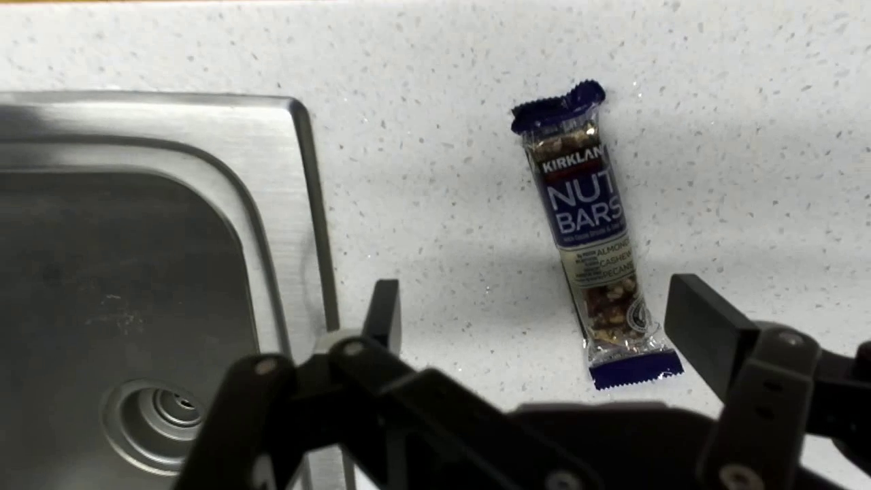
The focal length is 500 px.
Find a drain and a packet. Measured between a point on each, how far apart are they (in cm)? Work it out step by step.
Drain: at (150, 414), depth: about 51.1 cm
Packet: at (630, 352), depth: about 26.3 cm
Difference in the image plane: about 41.6 cm
Depth difference = 51.1 - 26.3 = 24.8 cm
Straight-line distance = sqrt(difference in the image plane^2 + depth difference^2) = sqrt(41.6^2 + 24.8^2) = 48.4 cm
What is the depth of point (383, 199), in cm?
25.6
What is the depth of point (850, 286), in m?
0.259
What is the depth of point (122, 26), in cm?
23.2
